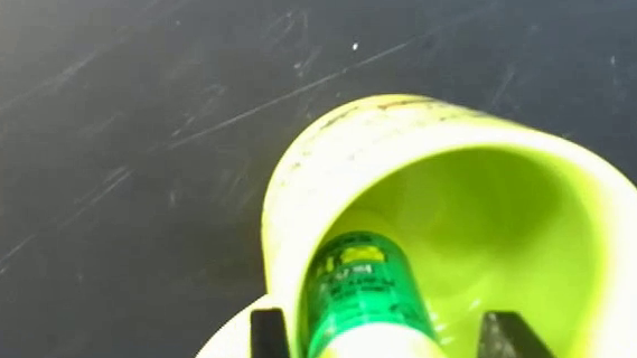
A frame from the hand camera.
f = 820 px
is the paper glue at [366, 290] nearer to camera compared to the spot at [112, 227]
Yes
Tell me: the lime-green mug at [628, 256] or the spot at [161, 225], which is nearer the camera?
lime-green mug at [628, 256]
Is the spot at [635, 229] located more distant from the camera compared to the spot at [207, 97]?
No
